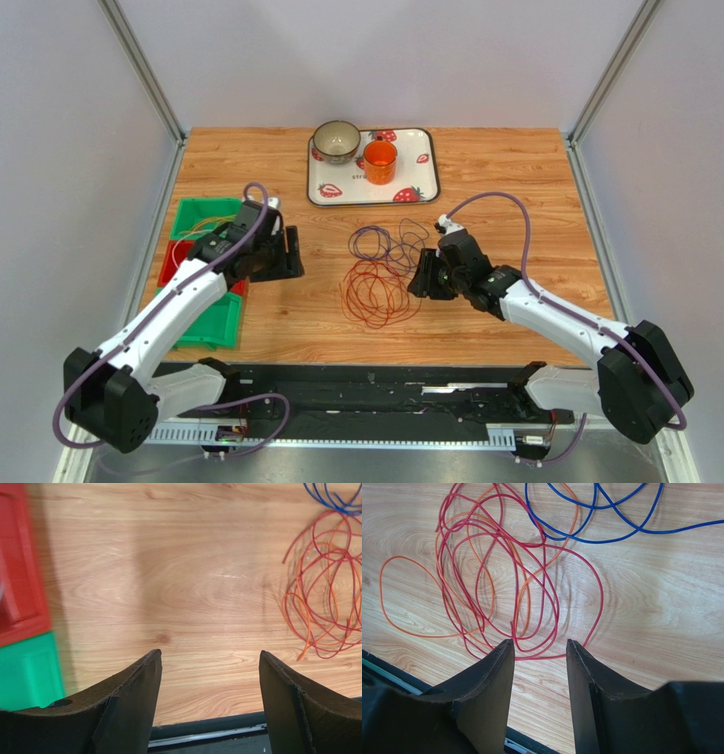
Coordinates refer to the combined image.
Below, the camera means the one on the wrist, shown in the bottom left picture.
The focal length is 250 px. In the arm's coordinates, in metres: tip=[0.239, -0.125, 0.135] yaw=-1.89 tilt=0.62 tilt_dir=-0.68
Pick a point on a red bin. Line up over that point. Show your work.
Red bin: at (12, 570)
Where the gripper would land: (182, 608)
Gap right in the image ≈ -0.131 m
Gap up in the image ≈ 0.046 m
Image right, in the arm's axes = (cos(yaw), sin(yaw)) = (cos(-1.89), sin(-1.89)) = (-0.314, -0.949)
Image up, in the arm's axes = (-sin(yaw), cos(yaw)) = (0.949, -0.314)
Move = gap right × image right + gap up × image up = -0.131 × (-0.314, -0.949) + 0.046 × (0.949, -0.314) = (0.085, 0.110) m
New position = tip + move = (0.239, -0.125) + (0.085, 0.110) = (0.324, -0.015) m
Distance to move = √(0.085² + 0.110²) = 0.139 m
Lined up before the move (within 0.02 m)? 0.139 ≥ 0.02, so no
